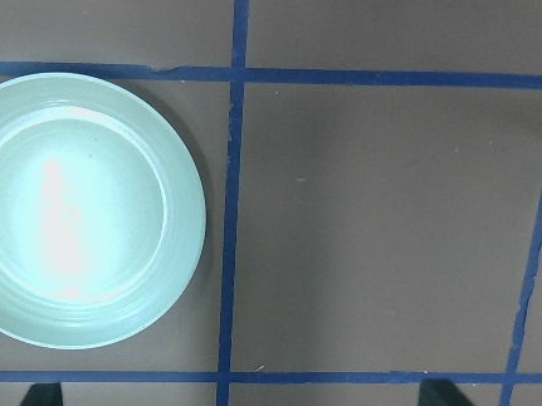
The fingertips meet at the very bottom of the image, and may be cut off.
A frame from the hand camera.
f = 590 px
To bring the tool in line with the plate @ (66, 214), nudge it left.
